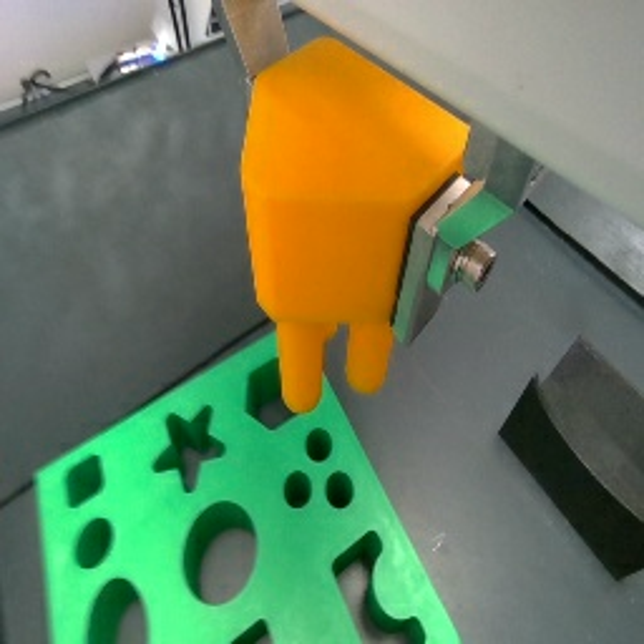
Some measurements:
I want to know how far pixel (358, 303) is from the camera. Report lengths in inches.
Approximately 5.0 inches.
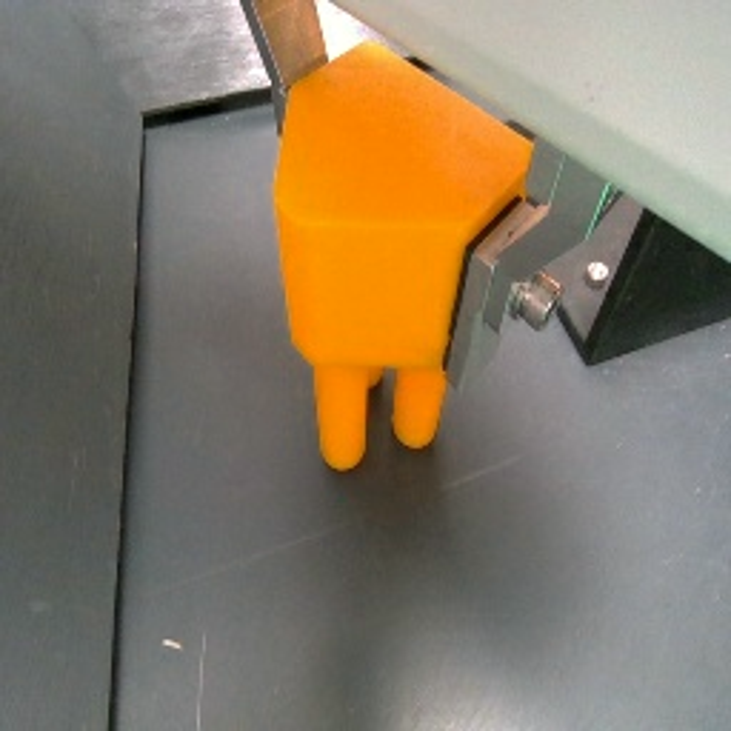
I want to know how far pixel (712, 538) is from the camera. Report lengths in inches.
Approximately 6.7 inches.
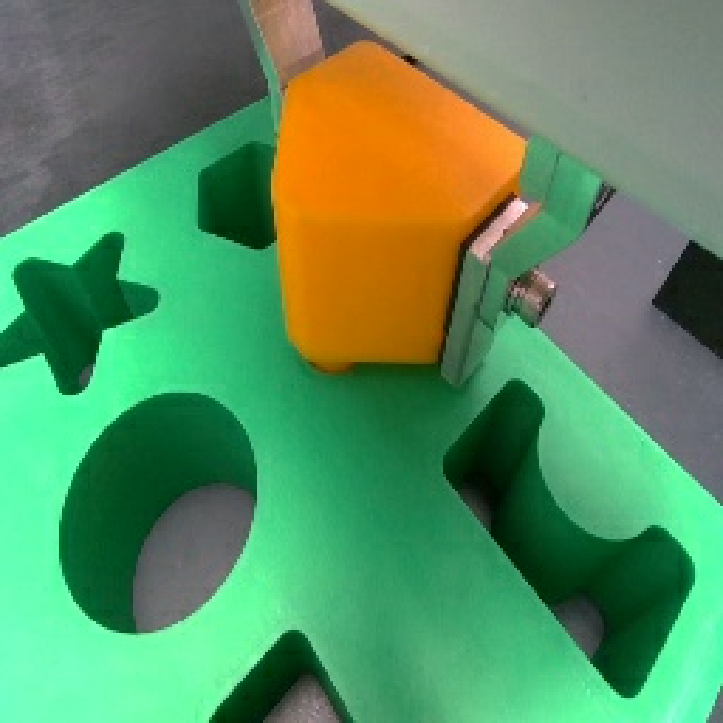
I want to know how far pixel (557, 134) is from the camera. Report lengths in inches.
Approximately 2.7 inches.
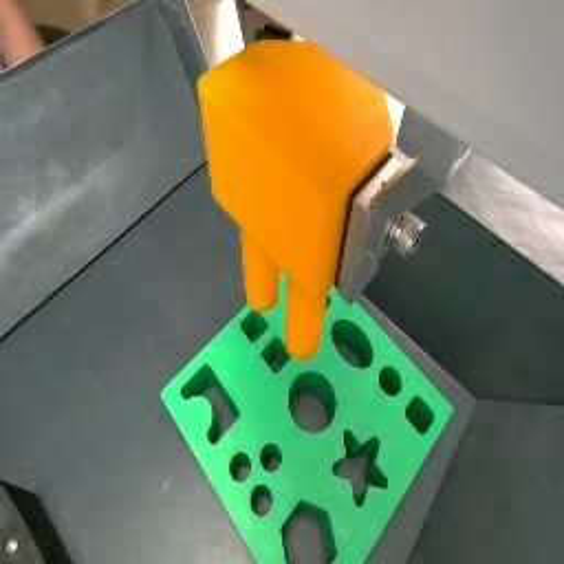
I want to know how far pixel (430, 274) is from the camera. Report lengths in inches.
Approximately 15.6 inches.
